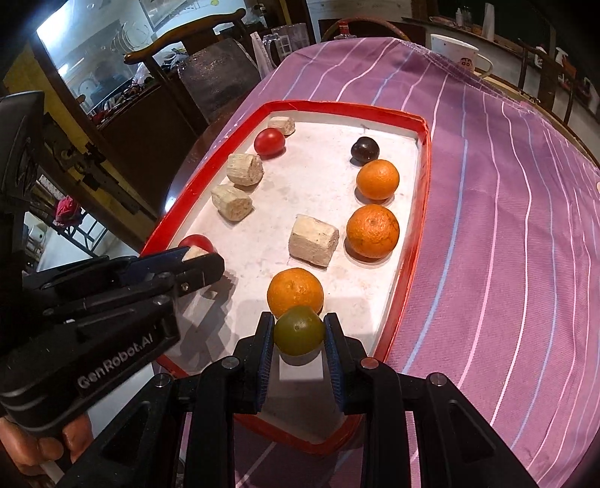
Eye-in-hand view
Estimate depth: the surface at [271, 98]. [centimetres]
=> 27.9 cm
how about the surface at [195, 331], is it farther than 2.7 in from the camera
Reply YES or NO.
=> YES
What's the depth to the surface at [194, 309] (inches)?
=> 6.6 in
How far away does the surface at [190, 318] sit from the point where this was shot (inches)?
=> 6.5 in
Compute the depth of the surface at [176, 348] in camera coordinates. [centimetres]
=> 15.7 cm
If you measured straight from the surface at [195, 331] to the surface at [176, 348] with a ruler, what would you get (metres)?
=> 0.024 m
